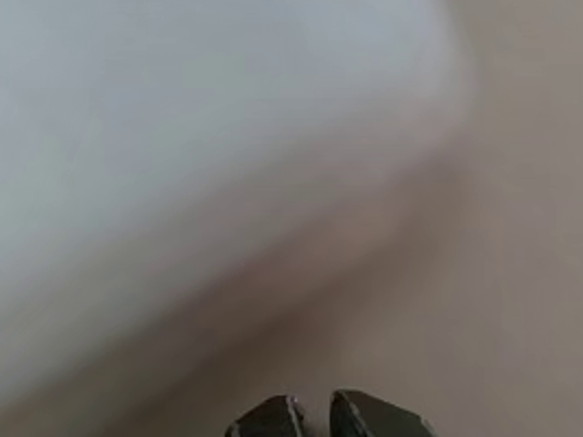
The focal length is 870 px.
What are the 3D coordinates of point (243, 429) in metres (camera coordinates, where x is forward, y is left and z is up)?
(0.077, 0.004, -0.019)

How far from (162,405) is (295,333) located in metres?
0.017

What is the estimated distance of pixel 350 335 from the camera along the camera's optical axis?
9.7cm

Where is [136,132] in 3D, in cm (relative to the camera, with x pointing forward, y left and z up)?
(8.8, 1.6, 0.9)

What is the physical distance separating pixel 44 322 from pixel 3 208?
12mm

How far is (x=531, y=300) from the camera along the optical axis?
0.109 m

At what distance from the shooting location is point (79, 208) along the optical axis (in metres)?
0.084

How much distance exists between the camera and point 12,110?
8.8 centimetres

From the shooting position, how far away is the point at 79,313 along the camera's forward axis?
80 millimetres

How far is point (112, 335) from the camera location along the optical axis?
81 mm

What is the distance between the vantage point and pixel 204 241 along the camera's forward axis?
0.086 meters

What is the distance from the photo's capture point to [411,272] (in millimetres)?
103

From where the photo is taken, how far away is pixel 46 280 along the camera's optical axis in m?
0.080

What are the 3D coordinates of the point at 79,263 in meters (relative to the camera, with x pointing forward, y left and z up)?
(0.082, 0.020, -0.004)
